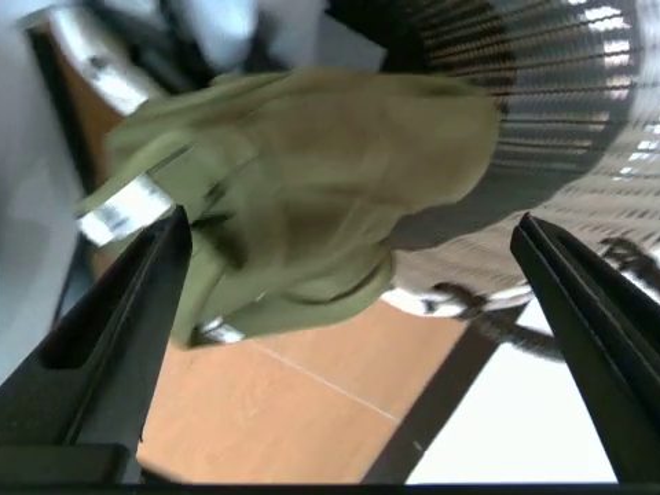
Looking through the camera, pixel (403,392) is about 0.802 meters away.
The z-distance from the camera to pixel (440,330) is 0.793 meters.
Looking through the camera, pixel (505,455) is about 0.669 meters away.
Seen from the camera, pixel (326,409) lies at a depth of 0.763 meters.
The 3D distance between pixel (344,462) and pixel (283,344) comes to 0.271 meters.
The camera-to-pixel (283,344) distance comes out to 0.705 meters.
